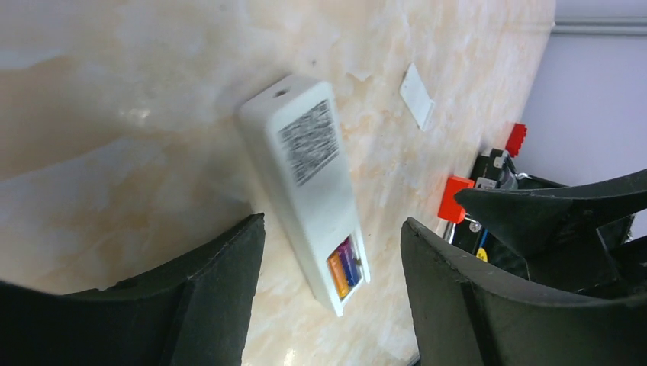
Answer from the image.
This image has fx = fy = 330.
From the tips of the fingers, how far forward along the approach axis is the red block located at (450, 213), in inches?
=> 5.6 in
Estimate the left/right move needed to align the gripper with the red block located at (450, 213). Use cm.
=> 14.4 cm to the right
